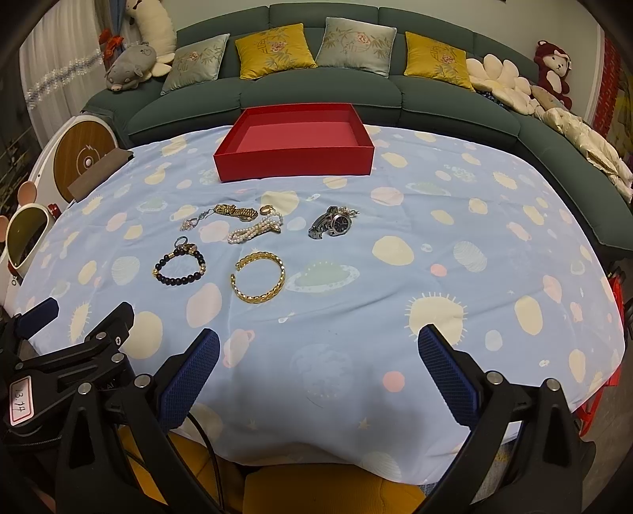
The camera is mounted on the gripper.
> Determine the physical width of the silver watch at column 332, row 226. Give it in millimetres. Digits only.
37
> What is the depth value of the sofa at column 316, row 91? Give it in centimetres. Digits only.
85.0
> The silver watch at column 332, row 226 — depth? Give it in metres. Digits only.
0.283
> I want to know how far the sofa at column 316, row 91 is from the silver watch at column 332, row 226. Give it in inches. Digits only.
34.1
